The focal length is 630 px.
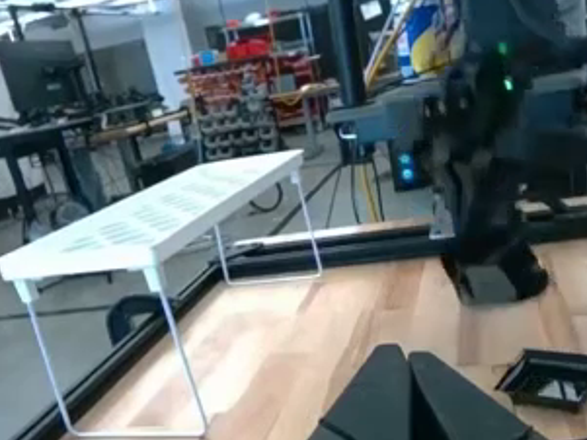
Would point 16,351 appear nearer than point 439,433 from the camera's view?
No

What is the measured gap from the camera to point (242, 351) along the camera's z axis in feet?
1.88

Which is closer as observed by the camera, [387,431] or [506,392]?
[387,431]

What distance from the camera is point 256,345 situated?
1.902 ft

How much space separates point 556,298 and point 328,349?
0.20m

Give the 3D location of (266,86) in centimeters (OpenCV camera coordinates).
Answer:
(-16.1, -84.7, 415.4)

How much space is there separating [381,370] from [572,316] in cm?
44.1

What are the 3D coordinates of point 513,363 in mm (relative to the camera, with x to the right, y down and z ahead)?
(159, 103, 437)

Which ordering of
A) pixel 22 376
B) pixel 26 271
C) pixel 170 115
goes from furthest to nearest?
pixel 170 115, pixel 22 376, pixel 26 271

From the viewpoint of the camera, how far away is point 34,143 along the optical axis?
13.458ft

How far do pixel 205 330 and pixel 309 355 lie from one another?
149mm

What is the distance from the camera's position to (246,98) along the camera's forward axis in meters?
4.09

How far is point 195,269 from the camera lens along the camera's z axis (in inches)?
31.55

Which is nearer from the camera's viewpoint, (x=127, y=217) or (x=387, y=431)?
(x=387, y=431)

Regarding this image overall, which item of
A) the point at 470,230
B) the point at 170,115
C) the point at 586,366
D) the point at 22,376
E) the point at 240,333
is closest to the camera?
the point at 586,366

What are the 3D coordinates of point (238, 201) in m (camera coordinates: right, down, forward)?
(-0.042, -0.014, 0.517)

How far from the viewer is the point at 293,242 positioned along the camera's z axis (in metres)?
0.80

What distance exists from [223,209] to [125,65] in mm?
4249

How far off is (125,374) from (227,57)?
149.83 inches

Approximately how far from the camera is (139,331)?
654mm

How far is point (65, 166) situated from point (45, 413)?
370.1 centimetres

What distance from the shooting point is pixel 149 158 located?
4011 millimetres

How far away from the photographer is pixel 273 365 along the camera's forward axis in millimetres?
534
